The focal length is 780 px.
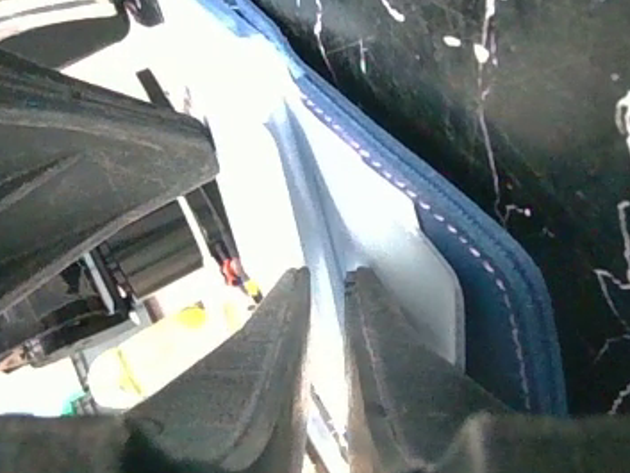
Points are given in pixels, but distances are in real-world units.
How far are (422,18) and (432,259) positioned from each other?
34 mm

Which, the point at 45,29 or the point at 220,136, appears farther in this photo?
the point at 45,29

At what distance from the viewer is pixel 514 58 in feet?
0.232

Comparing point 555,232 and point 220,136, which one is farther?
point 220,136

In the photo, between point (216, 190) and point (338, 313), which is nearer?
point (338, 313)

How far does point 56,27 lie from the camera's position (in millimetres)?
364

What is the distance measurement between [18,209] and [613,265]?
0.152m

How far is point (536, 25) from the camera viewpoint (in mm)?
65

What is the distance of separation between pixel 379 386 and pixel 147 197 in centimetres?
12.4

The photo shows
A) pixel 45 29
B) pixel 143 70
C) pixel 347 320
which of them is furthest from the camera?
pixel 143 70

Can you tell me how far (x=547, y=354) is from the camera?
0.299 feet

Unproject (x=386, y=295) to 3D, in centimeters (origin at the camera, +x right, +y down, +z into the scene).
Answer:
(1.1, 0.9, 12.3)

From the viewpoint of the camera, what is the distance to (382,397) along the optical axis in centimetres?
8.5

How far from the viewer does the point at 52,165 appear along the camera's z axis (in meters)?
0.182

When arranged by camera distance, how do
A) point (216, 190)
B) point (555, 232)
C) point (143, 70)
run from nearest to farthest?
1. point (555, 232)
2. point (216, 190)
3. point (143, 70)

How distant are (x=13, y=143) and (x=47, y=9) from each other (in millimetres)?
168

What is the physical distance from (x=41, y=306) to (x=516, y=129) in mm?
362

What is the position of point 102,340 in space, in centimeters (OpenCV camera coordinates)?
(-11.8, 5.7, 44.0)

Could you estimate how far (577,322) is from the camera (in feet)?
0.284

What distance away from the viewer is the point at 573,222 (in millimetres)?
76

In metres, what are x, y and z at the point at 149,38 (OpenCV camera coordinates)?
(-0.086, -0.103, 0.397)

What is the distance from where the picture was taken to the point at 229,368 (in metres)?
0.093
